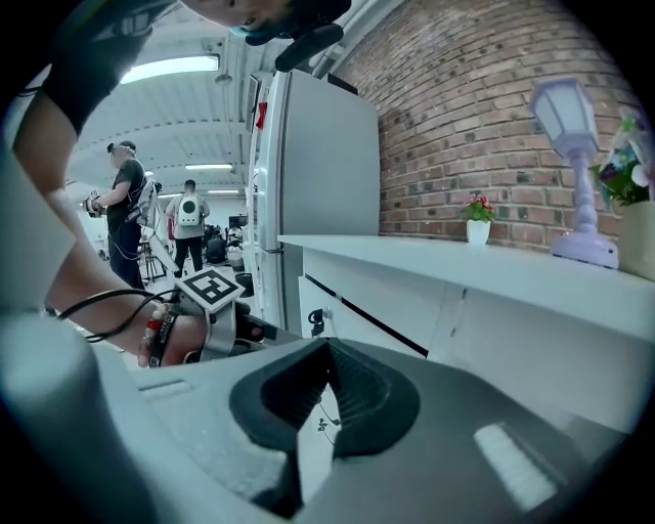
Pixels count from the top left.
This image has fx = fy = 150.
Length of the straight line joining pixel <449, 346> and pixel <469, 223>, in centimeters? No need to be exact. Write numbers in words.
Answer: forty-eight centimetres
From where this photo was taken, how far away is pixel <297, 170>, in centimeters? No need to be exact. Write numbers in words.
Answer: fifty-four centimetres
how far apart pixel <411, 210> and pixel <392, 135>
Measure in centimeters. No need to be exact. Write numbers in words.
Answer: forty-four centimetres
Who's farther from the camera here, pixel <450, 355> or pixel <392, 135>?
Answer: pixel <392, 135>
